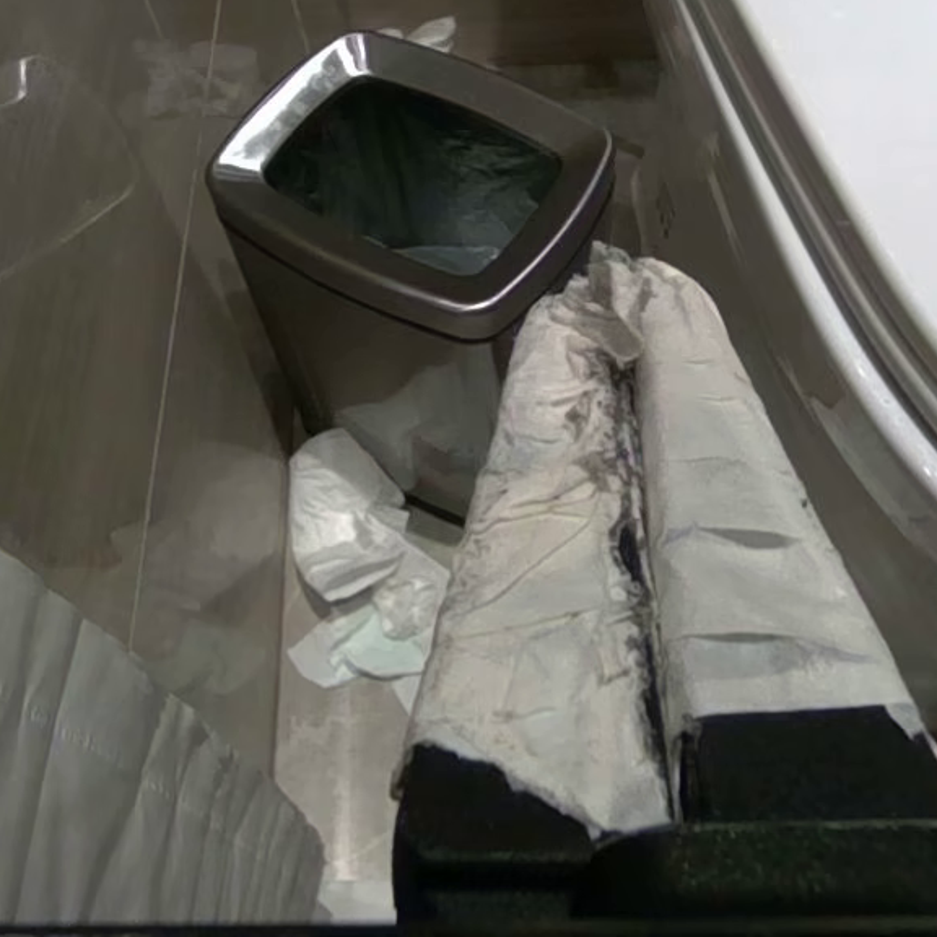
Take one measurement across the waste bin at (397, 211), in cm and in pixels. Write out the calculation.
Actual size ≈ 29.2 cm
Opposite edges: (302, 413), (468, 63)
Size in pixels = √((468 − 302)² + (413 − 63)²) = 387 px
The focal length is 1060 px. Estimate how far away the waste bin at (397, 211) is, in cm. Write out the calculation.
Depth = focal length × actual size / size in pixels = 1060 × 29.2 / 387 = 80.0 cm
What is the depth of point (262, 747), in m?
0.694
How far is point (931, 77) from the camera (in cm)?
45.8
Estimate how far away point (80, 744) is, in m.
0.234
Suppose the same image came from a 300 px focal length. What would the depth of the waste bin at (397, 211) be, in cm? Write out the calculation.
Depth = focal length × actual size / size in pixels = 300 × 29.2 / 387 = 22.6 cm
